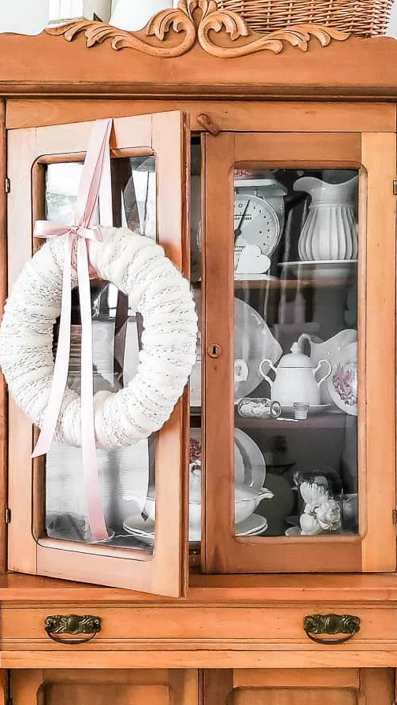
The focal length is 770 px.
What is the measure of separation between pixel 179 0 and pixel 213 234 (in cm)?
51

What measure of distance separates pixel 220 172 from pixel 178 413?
479 millimetres

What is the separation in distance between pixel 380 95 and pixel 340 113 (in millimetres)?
78

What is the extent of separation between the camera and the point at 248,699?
4.77ft

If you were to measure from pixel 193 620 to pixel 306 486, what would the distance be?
344mm

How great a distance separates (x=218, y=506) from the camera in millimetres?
1467

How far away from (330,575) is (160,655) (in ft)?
1.19

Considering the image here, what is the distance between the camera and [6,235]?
1.48 m

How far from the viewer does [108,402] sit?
1.36m

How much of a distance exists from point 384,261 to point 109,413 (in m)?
0.60

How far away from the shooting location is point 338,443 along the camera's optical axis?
4.96 feet

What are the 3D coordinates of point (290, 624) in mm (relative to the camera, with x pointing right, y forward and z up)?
(171, 1399, -505)

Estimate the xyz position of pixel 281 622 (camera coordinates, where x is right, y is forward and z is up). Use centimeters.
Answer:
(15, 140, -50)

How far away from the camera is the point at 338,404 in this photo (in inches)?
59.9

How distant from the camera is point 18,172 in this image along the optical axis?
1469 millimetres

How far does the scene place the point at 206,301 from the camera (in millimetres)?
1485

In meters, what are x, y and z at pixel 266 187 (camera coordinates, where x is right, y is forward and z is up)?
(0.13, 1.52, 0.32)

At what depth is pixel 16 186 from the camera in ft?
4.82
